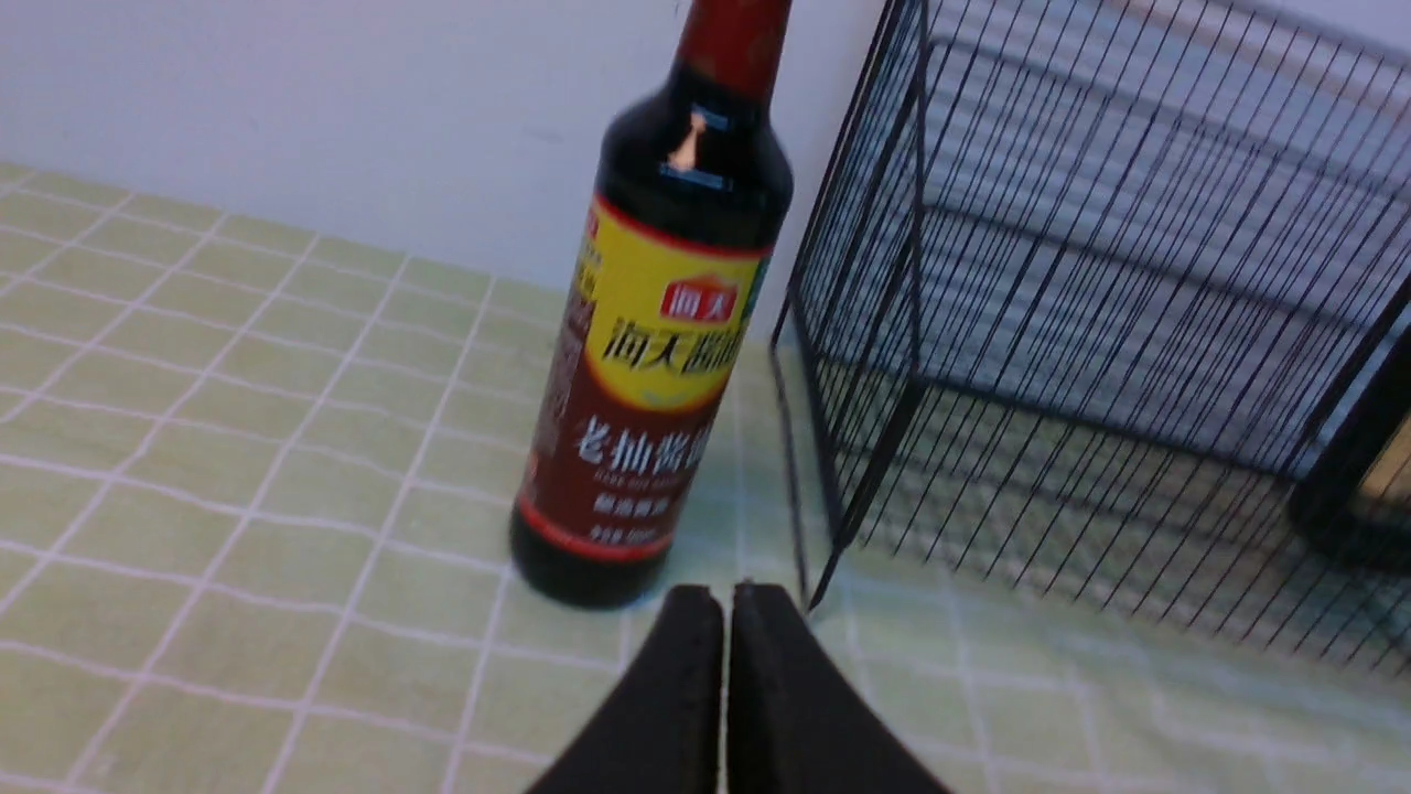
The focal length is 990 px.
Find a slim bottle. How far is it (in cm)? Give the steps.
Pixel: (656, 330)
Edge pixels: (574, 275), (750, 318)
Size in the image = √((750 - 574)² + (318 - 275)²) = 181 px
Real size ≈ 5.8 cm
Depth = focal length · real size / size in the image = 990 · 5.8 / 181 = 31.7 cm
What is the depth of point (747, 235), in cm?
30.0
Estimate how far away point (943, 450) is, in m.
0.563
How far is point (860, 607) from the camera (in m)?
0.425
